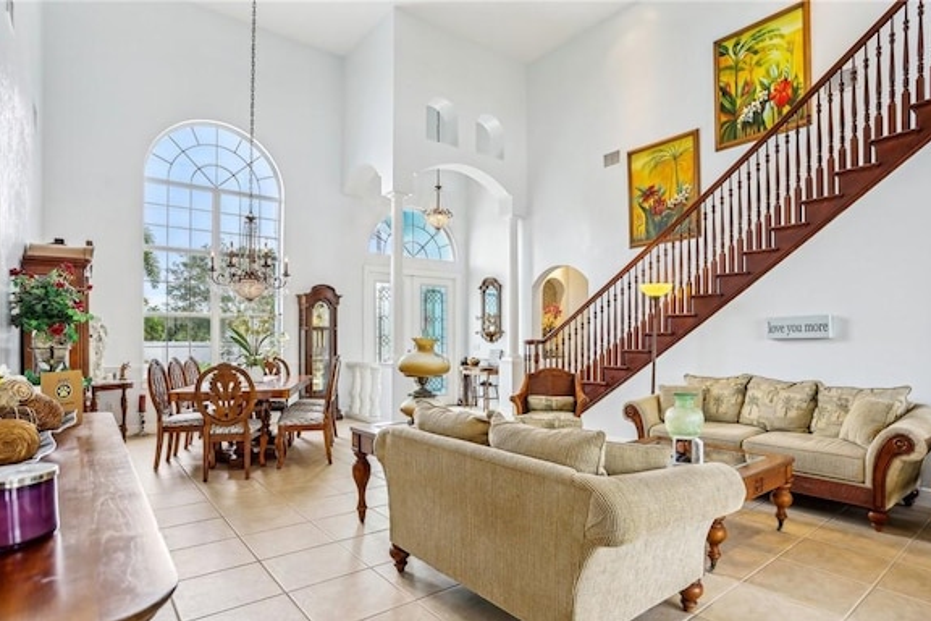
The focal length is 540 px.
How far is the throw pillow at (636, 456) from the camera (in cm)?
221.5
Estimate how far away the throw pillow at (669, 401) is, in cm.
485.2
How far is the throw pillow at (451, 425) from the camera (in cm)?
251.6
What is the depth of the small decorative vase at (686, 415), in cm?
306.2
